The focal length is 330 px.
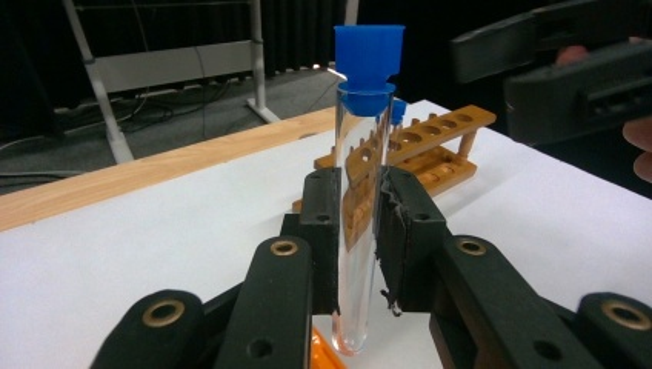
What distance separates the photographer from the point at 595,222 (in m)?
0.38

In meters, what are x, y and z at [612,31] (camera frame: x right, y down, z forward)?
(0.133, -0.071, 0.153)

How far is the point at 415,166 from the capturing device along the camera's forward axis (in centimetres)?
41.8

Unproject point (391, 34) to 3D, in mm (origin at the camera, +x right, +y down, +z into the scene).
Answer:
(12, -28, 62)

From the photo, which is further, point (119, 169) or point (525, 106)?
point (119, 169)

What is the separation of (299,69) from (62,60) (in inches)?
57.45

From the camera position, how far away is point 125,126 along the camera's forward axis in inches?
67.22

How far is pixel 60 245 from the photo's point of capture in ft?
0.99

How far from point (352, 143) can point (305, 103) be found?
2.07 meters

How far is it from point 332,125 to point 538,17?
1.366 ft

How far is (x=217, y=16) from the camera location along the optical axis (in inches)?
75.94

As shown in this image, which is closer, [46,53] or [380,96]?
[380,96]

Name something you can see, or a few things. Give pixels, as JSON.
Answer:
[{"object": "blue cap", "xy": [369, 59]}, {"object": "clear test tube", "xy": [355, 231]}]

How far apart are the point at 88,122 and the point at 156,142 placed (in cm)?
45.8

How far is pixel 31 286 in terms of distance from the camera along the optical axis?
26.7 centimetres

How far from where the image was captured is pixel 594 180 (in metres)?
0.45

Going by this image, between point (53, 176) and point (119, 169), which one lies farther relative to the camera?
point (53, 176)

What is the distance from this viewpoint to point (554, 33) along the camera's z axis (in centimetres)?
16.5
